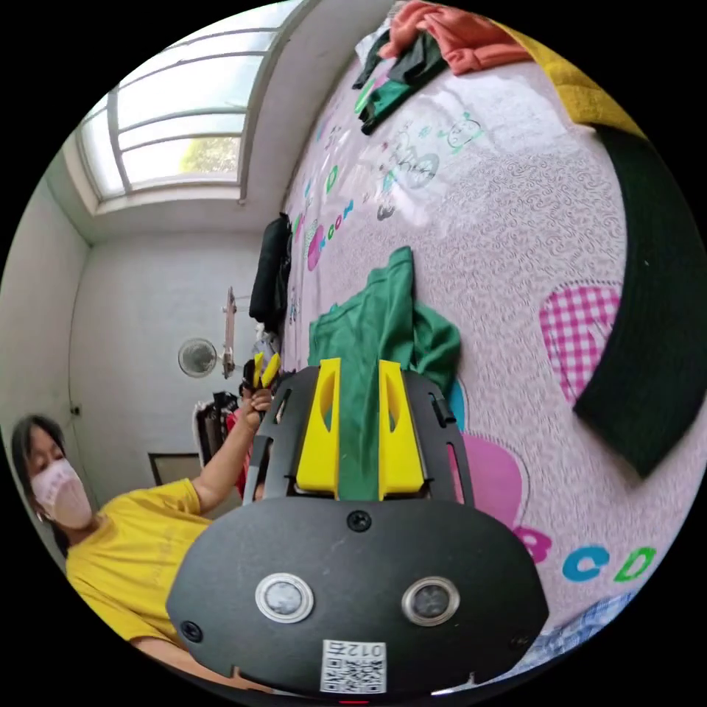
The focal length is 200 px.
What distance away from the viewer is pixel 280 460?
0.209 feet

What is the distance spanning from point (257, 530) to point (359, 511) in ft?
0.09

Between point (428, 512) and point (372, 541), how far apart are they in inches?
0.68

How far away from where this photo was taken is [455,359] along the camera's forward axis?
161 millimetres

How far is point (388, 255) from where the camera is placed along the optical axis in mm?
243

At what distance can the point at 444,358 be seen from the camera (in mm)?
153

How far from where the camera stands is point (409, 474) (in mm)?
61

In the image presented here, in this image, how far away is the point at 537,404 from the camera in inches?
3.94

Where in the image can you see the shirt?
(375, 324)

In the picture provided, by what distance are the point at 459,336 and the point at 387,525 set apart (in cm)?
15.2

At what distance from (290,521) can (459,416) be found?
15.4cm

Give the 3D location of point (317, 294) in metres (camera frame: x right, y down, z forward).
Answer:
(-0.092, -0.160, 0.485)

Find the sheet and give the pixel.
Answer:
[515,244]

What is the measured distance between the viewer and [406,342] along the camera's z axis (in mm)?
190

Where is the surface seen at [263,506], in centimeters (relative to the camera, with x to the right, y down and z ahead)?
(-2.5, 4.0, 4.4)

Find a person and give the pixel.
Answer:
(125, 537)

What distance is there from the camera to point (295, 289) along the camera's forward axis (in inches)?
28.60
